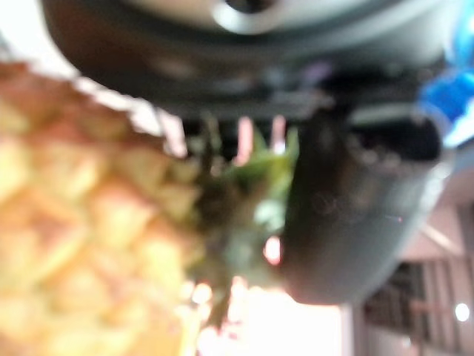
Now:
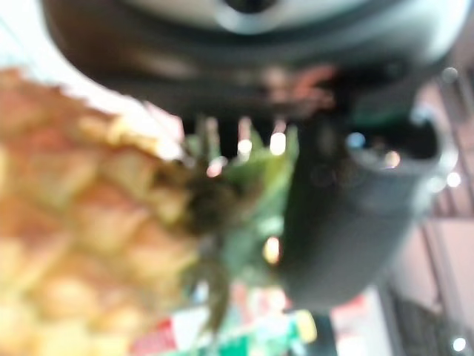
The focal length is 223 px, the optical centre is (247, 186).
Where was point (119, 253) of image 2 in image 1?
moved
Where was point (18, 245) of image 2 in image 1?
moved
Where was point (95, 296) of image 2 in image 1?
moved
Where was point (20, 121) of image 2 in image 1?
moved
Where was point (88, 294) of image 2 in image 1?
moved
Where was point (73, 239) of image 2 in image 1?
moved
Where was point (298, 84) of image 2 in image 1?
moved
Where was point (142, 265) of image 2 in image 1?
moved
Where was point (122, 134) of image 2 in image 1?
moved
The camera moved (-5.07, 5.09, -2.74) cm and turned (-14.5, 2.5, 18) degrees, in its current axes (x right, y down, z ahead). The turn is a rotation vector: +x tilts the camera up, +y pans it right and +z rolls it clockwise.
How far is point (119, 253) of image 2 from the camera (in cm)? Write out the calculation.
Same point in image 1: it moved, so can't triangulate
Depth: about 6.8 cm
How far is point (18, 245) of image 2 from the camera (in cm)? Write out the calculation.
Same point in image 1: it moved, so can't triangulate
Depth: about 5.5 cm
